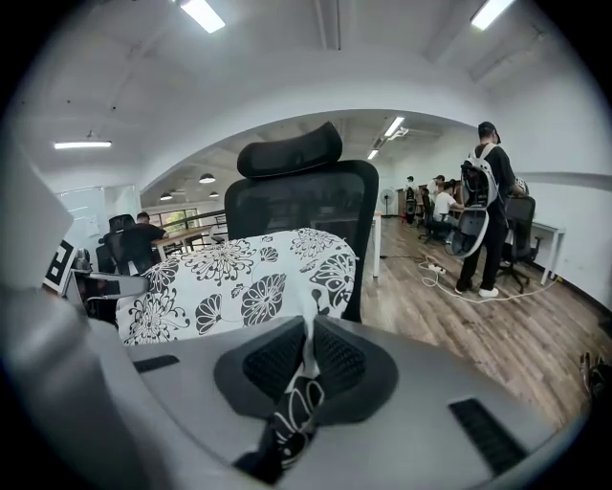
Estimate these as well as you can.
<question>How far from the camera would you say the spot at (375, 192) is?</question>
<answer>~13.5 inches</answer>
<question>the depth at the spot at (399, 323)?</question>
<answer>~33.8 inches</answer>
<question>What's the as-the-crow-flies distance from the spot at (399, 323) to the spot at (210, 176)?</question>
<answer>~196.5 inches</answer>
